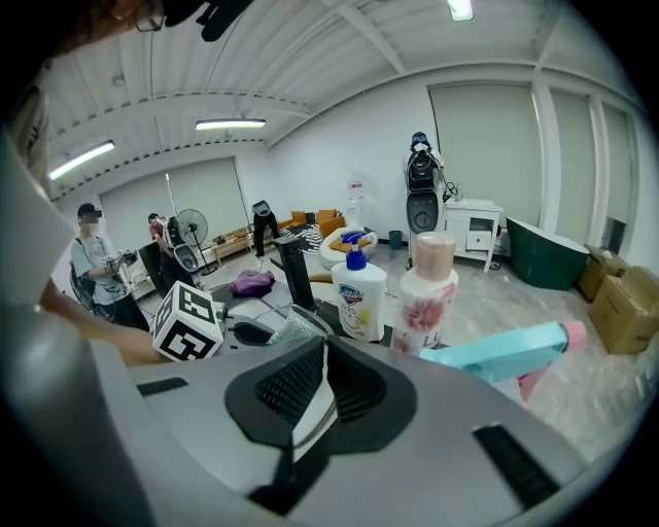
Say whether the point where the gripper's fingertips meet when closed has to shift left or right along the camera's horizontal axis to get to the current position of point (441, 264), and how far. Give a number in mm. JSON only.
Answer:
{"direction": "right", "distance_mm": 90}

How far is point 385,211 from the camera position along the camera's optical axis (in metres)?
2.562

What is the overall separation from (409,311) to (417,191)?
1699 mm

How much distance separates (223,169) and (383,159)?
3882 millimetres

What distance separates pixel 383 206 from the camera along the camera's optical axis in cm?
254.4

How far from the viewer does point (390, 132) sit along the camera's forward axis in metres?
1.938

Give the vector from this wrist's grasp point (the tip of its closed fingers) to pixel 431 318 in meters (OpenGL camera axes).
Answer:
(0.089, 0.006, -0.003)

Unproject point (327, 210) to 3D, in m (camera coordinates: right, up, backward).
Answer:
(-0.074, 1.115, -3.350)

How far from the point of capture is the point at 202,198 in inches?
120.66

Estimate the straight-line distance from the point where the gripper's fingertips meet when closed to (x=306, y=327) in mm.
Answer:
172

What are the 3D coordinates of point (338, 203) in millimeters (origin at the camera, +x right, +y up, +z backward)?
(145, 1199, -3126)

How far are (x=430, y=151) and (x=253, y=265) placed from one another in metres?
3.330

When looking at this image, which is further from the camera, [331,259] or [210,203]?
[210,203]

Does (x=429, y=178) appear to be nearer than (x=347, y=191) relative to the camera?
Yes

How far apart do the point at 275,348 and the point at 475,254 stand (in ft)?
7.713

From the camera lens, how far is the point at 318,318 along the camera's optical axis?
1.036 feet

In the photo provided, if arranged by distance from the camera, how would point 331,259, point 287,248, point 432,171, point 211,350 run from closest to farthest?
point 211,350
point 287,248
point 432,171
point 331,259

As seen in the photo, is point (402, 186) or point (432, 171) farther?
point (402, 186)

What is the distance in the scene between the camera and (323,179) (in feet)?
10.163

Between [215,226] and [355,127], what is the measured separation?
155.84 inches

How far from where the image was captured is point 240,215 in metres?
3.890

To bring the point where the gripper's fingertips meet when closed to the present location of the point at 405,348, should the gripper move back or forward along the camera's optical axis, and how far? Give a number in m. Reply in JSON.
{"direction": "forward", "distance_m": 0.025}

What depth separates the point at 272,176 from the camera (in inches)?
162.35

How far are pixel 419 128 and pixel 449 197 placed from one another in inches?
49.73

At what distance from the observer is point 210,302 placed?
192mm

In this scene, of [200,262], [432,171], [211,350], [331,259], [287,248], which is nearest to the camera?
[211,350]

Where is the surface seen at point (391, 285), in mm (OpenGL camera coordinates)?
(691, -286, -1696)
